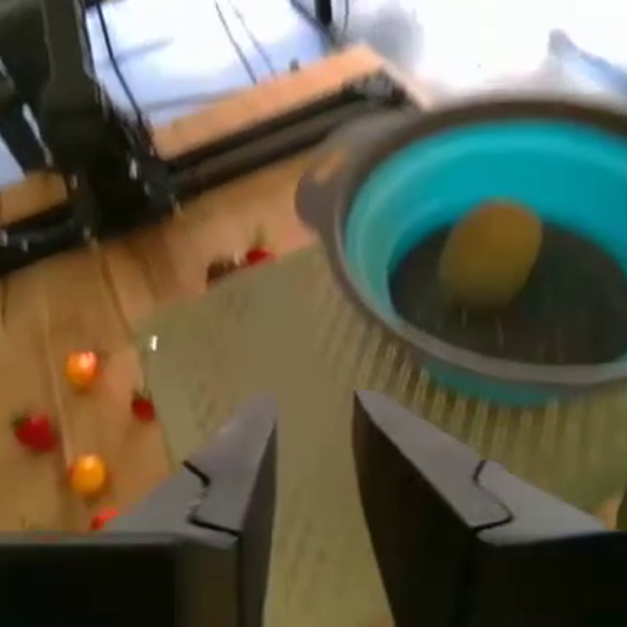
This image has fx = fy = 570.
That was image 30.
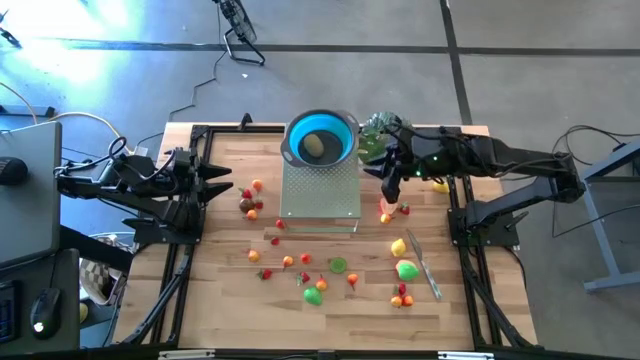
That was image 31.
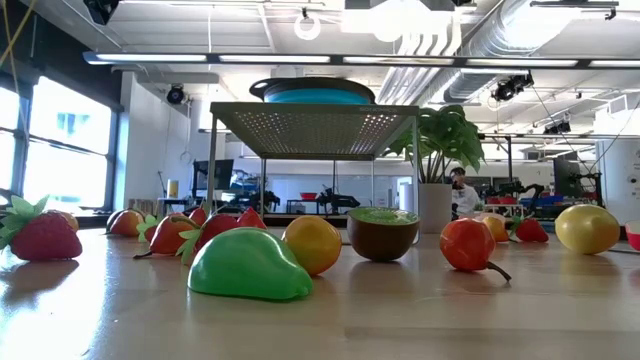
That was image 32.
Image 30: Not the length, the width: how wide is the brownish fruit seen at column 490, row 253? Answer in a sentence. That'd be about 4.9 centimeters.
